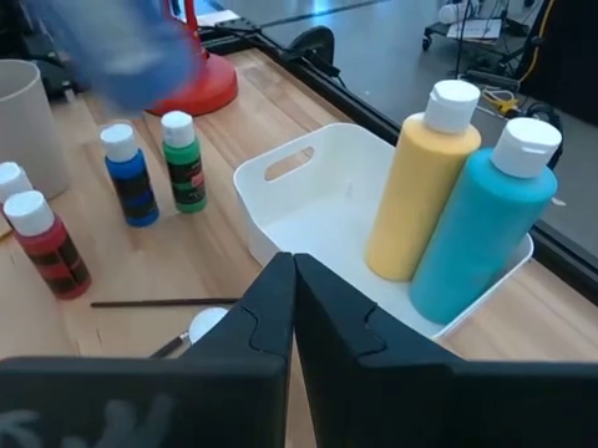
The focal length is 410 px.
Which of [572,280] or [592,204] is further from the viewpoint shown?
[592,204]

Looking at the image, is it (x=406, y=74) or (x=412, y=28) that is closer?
(x=406, y=74)

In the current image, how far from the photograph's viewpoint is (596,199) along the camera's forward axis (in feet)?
5.667

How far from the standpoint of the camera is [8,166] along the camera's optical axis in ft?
0.948

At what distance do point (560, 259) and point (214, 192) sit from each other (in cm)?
32.6

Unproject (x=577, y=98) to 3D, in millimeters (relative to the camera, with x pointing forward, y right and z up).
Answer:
(2094, 1343, 608)

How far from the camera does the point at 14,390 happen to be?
3.0 centimetres

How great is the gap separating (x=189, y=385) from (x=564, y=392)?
31 mm

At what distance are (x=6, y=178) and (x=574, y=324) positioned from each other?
1.488 ft

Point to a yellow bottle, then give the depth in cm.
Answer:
(421,174), 27.5 cm

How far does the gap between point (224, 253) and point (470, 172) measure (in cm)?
21.6

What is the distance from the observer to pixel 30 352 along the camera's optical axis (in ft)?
0.949

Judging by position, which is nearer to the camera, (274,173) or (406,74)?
(274,173)

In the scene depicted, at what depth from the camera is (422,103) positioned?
2.219 metres

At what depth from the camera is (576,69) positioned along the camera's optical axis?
2036 mm

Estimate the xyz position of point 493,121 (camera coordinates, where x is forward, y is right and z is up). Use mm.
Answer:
(2111, 963, 512)

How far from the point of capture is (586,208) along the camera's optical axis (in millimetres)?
1689

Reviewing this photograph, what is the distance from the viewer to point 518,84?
2254 mm
